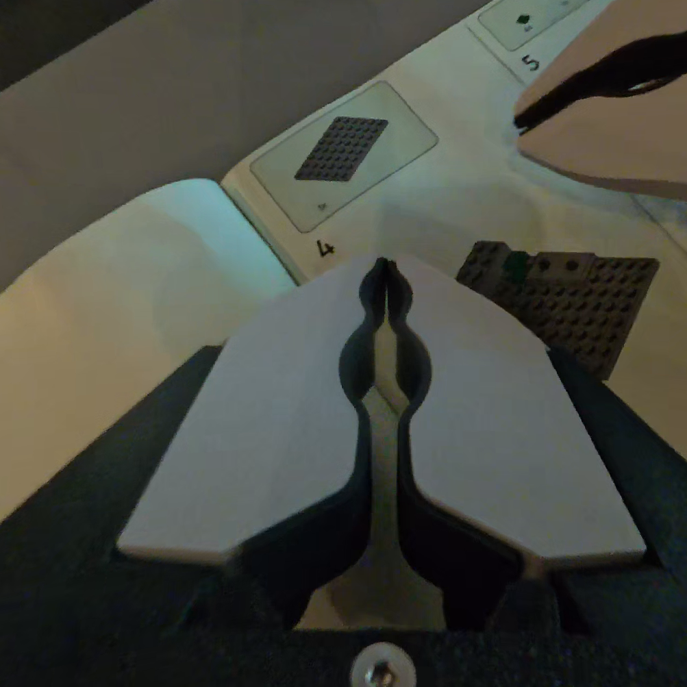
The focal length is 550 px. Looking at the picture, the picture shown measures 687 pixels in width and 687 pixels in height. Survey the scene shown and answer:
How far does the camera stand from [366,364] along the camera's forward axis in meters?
0.103

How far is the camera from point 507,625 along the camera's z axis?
5.8 centimetres

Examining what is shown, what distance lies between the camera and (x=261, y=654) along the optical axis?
0.054m

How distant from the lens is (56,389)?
16.4 cm

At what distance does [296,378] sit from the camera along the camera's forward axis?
0.296 ft

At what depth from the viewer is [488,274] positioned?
0.535ft
